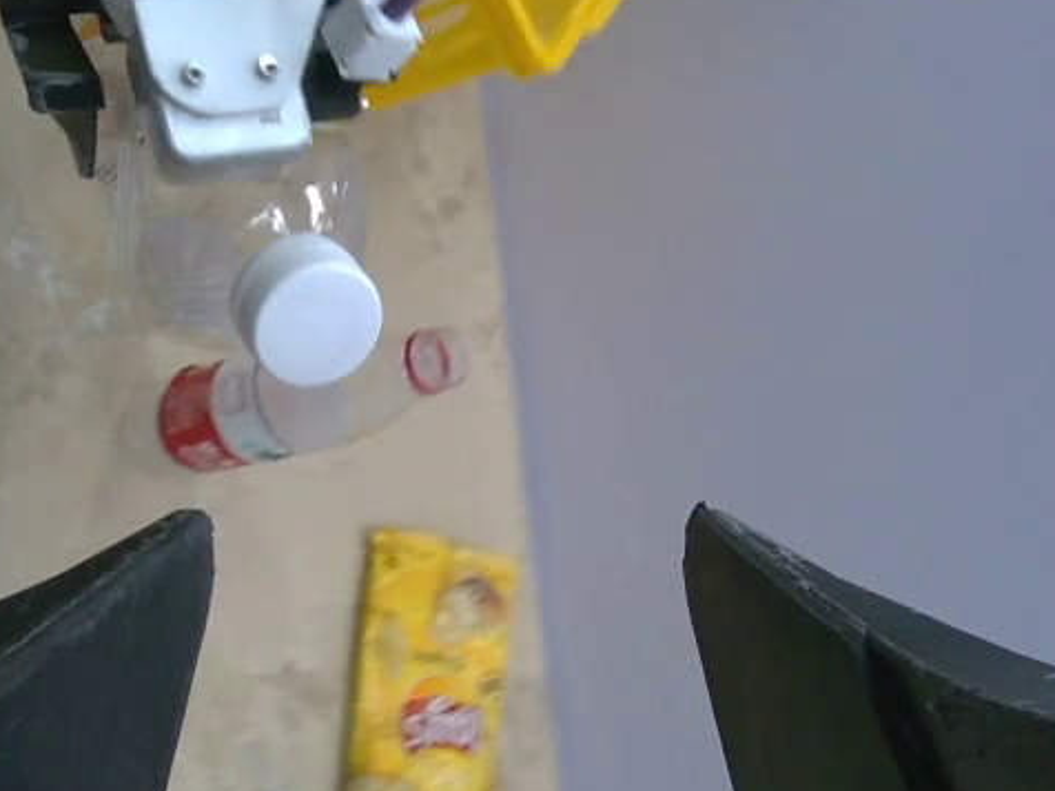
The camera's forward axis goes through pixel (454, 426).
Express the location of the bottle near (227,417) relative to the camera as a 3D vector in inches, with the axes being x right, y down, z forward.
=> (-4.7, -0.2, 17.9)
